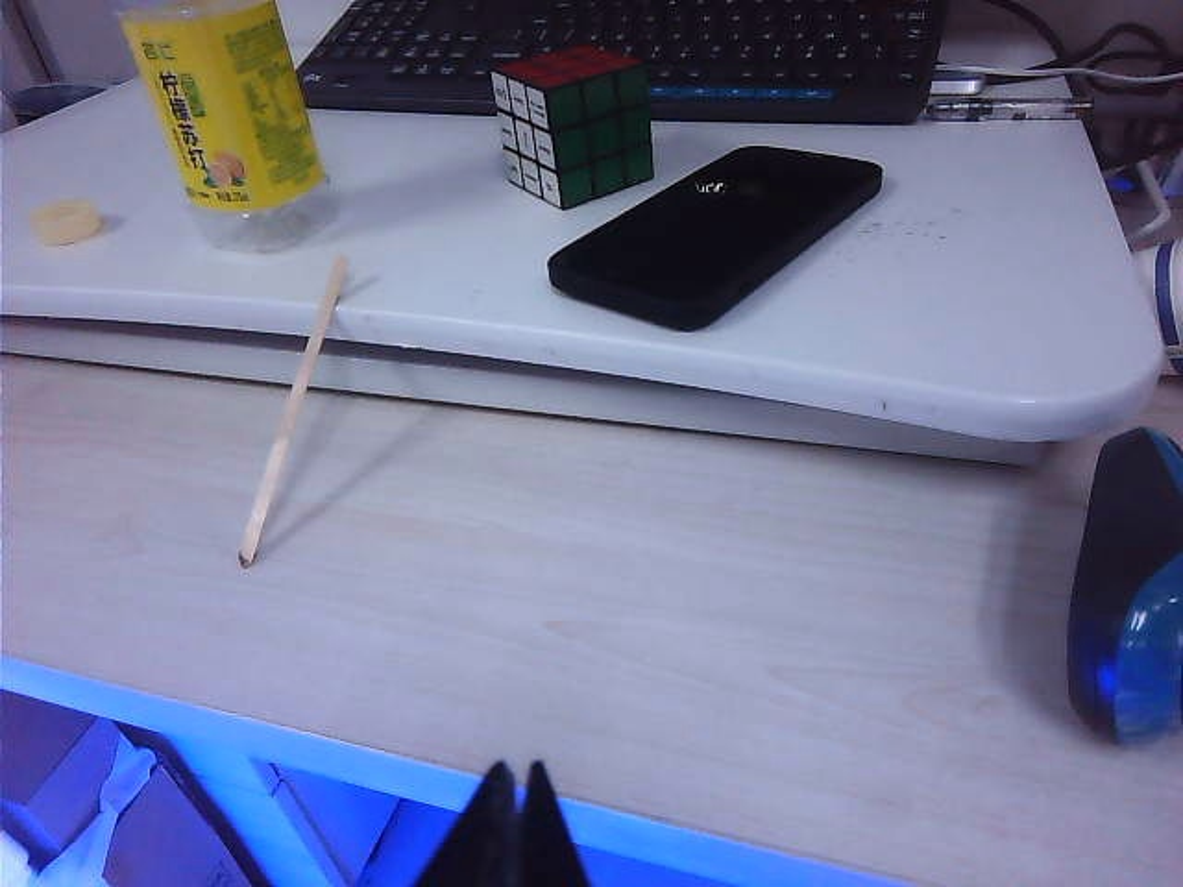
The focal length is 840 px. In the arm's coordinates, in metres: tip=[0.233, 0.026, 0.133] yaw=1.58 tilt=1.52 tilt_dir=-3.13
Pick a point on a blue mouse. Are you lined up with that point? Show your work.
Blue mouse: at (1128, 590)
Going straight down, the gripper lands: below the image
Offset right in the image ≈ 0.134 m
Offset up in the image ≈ 0.101 m
Image right, in the arm's axes = (cos(yaw), sin(yaw)) = (cos(1.58), sin(1.58)) = (-0.009, 1.000)
Image up, in the arm's axes = (-sin(yaw), cos(yaw)) = (-1.000, -0.009)
Move = offset right × image right + offset up × image up = 0.134 × (-0.009, 1.000) + 0.101 × (-1.000, -0.009) = (-0.102, 0.133) m
Target = tip + move = (0.233, 0.026) + (-0.102, 0.133) = (0.131, 0.159) m
Length of the move = √((-0.102)² + 0.133²) = 0.168 m
Lined up (within 0.02 m)? 0.168 ≥ 0.02, so no
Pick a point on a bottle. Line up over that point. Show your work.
Bottle: at (211, 56)
Going straight down, the gripper lands: below the image
Offset right in the image ≈ -0.162 m
Offset up in the image ≈ 0.329 m
Image right, in the arm's axes = (cos(yaw), sin(yaw)) = (cos(1.58), sin(1.58)) = (-0.009, 1.000)
Image up, in the arm's axes = (-sin(yaw), cos(yaw)) = (-1.000, -0.009)
Move = offset right × image right + offset up × image up = -0.162 × (-0.009, 1.000) + 0.329 × (-1.000, -0.009) = (-0.328, -0.165) m
Target = tip + move = (0.233, 0.026) + (-0.328, -0.165) = (-0.095, -0.139) m
Length of the move = √((-0.328)² + (-0.165)²) = 0.367 m
Lined up before the move (within 0.02 m)? 0.367 ≥ 0.02, so no
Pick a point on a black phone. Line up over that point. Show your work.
Black phone: at (675, 259)
Going straight down, the gripper lands: below the image
Offset right in the image ≈ 0.028 m
Offset up in the image ≈ 0.270 m
Image right, in the arm's axes = (cos(yaw), sin(yaw)) = (cos(1.58), sin(1.58)) = (-0.009, 1.000)
Image up, in the arm's axes = (-sin(yaw), cos(yaw)) = (-1.000, -0.009)
Move = offset right × image right + offset up × image up = 0.028 × (-0.009, 1.000) + 0.270 × (-1.000, -0.009) = (-0.270, 0.026) m
Target = tip + move = (0.233, 0.026) + (-0.270, 0.026) = (-0.037, 0.052) m
Length of the move = √((-0.270)² + 0.026²) = 0.271 m
Lined up before the move (within 0.02 m)? 0.271 ≥ 0.02, so no
